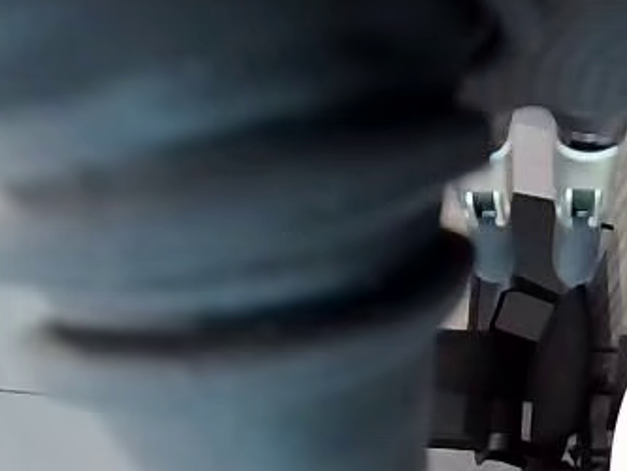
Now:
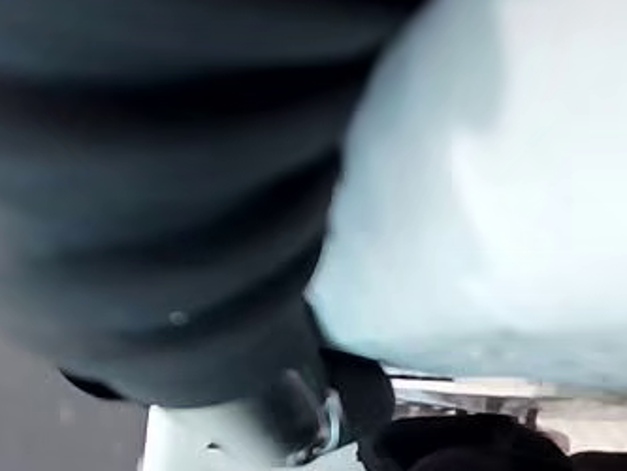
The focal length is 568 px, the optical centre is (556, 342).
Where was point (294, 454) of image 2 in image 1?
on the gripper
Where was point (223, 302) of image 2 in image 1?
on the gripper
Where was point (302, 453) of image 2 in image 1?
on the gripper
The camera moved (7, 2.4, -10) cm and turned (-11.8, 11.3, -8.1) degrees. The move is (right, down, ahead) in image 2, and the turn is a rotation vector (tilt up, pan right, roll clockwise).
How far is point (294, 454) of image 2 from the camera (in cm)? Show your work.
Match in image 1: it moves with the camera, so can't triangulate
Depth by eye ≈ 10.6 cm
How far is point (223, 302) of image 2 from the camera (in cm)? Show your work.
Match in image 1: it moves with the camera, so can't triangulate
Depth by eye ≈ 7.4 cm
